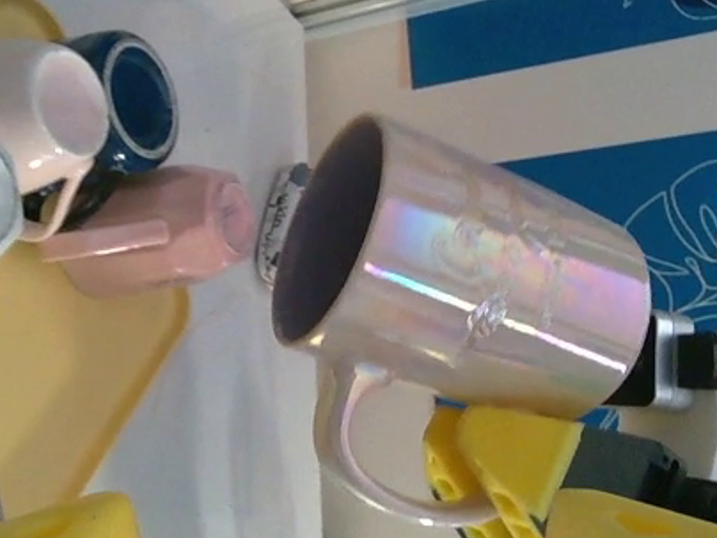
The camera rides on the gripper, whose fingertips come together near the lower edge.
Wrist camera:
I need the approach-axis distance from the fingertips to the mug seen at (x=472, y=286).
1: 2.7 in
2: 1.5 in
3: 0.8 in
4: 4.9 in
4
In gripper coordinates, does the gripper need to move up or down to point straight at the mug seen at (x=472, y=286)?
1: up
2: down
2
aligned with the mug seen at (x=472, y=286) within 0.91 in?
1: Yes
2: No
2
